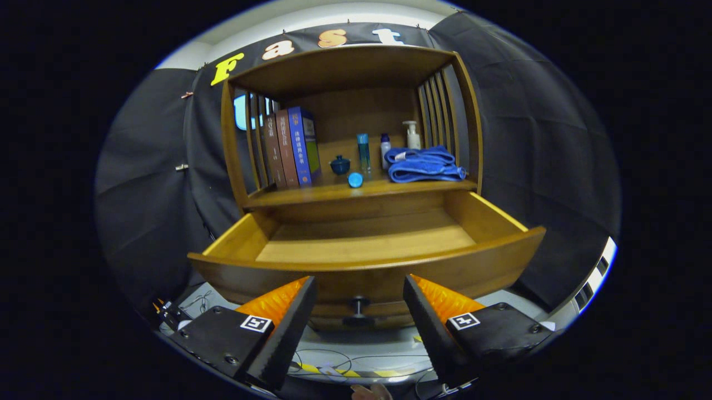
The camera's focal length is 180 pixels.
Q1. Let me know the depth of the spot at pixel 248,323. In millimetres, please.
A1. 57 mm

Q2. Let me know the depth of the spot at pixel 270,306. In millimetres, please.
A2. 87 mm

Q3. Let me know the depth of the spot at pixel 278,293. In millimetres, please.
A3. 107 mm

